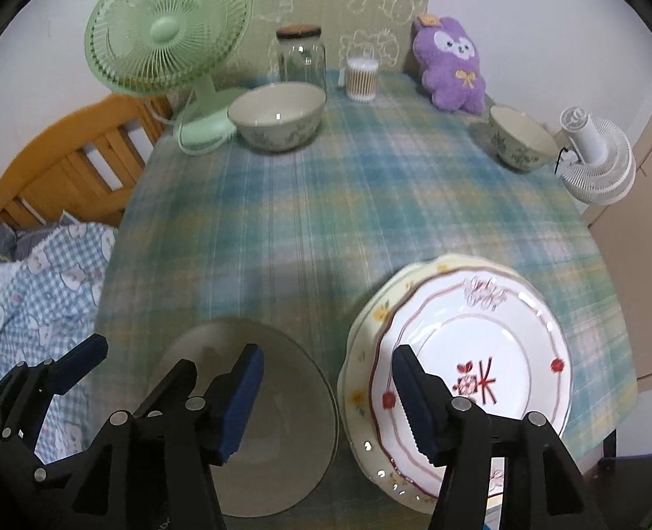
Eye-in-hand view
the point at column 190, row 199 distance from viewpoint: 31 cm.
the point at column 331, row 451 vs the point at column 492, row 131 nearer: The point at column 331, row 451.
3D dist the point at column 200, row 249 to the point at column 462, row 302: 26 cm.
the point at column 536, row 123–the point at column 351, row 471 distance: 53 cm.
farther from viewpoint the point at column 351, row 471 vs the point at column 536, row 123: The point at column 536, row 123.
more distant: the point at column 200, row 249 or the point at column 462, row 302: The point at column 200, row 249.
Euclidean the point at column 331, row 451–the point at column 190, row 199: 32 cm.
